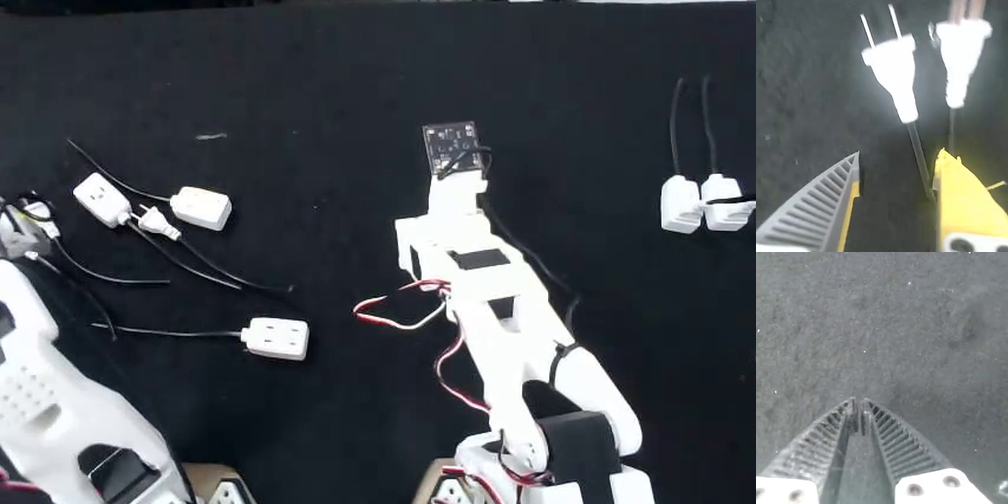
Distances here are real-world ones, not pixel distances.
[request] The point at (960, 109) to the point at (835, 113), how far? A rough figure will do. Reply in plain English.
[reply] Roughly 0.07 m.
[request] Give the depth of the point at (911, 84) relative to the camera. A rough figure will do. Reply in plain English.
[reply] 0.11 m from the camera.
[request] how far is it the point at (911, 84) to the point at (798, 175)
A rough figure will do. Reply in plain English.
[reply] It comes to 0.09 m.
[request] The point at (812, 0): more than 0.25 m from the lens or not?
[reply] No
